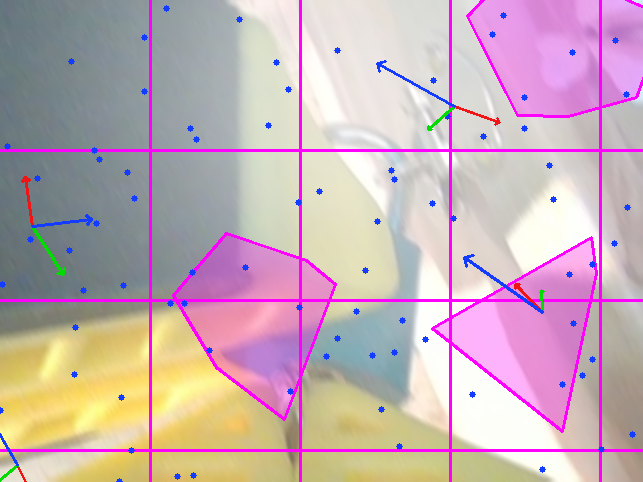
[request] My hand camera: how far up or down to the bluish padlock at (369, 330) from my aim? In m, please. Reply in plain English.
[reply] Relative to where the jaws point in the wrist view, the bluish padlock at (369, 330) is 0.008 m up.
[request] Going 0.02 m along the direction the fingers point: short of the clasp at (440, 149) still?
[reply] Yes
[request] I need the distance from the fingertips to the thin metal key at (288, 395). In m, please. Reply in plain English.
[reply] The thin metal key at (288, 395) lies roughly 0.008 m from the fingertips.
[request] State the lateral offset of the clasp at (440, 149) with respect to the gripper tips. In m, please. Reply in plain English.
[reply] With respect to the gripper tips, the lateral displacement of the clasp at (440, 149) is 0.022 m to the right.
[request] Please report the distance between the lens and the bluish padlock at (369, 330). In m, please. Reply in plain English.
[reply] From where the picture was taken, the bluish padlock at (369, 330) is about 0.097 m away.
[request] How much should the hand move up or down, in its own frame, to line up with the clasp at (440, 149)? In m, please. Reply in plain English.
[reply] Relative to where the jaws point in the wrist view, the clasp at (440, 149) is 0.025 m up.
